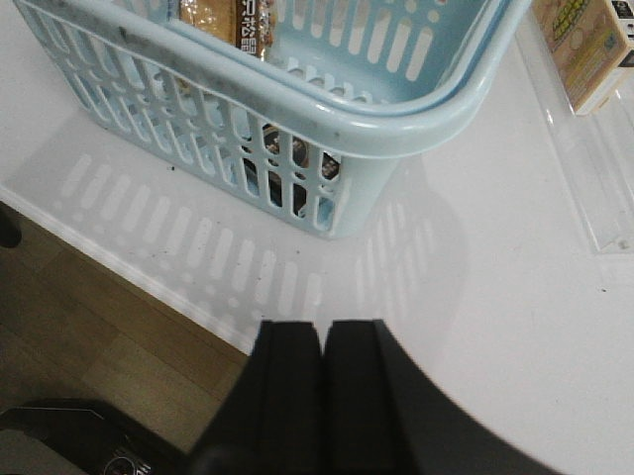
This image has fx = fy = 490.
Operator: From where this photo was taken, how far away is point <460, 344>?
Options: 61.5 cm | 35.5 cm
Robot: 35.5 cm
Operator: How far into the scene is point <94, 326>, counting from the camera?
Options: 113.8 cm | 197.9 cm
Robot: 113.8 cm
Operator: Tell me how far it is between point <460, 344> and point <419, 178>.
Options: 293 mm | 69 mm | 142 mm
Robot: 142 mm
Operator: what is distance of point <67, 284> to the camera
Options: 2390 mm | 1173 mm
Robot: 1173 mm
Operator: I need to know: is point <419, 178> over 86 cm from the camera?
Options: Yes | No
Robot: No
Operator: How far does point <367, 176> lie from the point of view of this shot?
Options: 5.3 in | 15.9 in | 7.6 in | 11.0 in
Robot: 11.0 in
